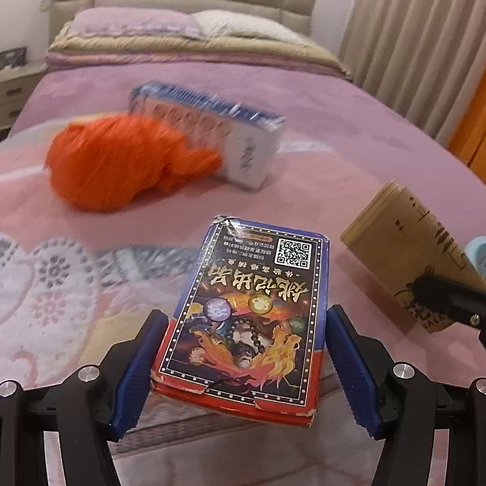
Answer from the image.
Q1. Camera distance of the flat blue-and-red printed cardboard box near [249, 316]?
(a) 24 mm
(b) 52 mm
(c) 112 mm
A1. c

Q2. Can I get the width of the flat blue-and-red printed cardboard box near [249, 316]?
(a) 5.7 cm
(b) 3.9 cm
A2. a

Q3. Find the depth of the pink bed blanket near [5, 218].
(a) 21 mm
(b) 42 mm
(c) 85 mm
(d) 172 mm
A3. d

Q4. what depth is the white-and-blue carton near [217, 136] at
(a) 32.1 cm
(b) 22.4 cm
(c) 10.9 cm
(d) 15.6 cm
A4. b

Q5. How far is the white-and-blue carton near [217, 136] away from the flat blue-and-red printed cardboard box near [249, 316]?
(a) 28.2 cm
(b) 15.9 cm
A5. b

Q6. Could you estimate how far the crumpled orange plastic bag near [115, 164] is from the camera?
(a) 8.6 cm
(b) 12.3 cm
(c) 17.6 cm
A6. c

